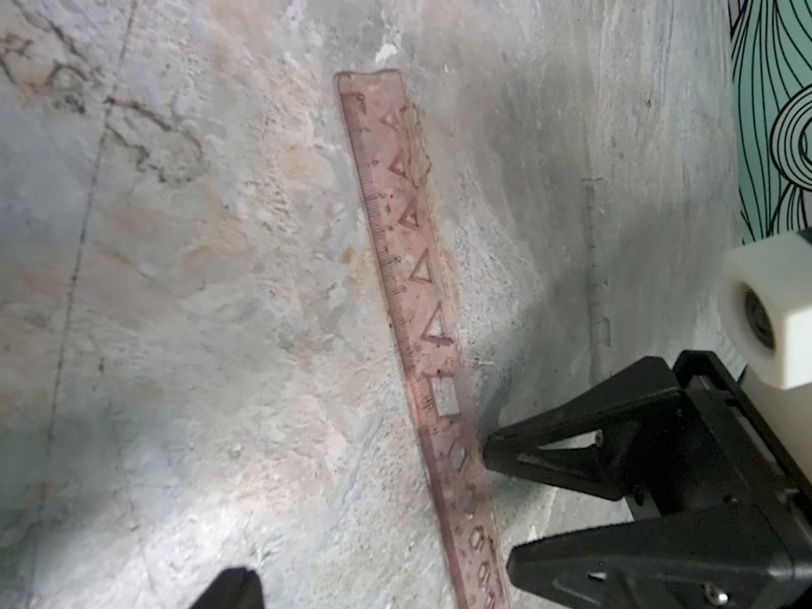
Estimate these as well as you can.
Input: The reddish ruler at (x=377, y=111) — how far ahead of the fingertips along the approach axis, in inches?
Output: 4.7 in
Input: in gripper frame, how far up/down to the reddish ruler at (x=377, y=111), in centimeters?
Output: up 6.0 cm
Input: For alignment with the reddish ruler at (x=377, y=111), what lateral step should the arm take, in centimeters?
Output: left 1.8 cm
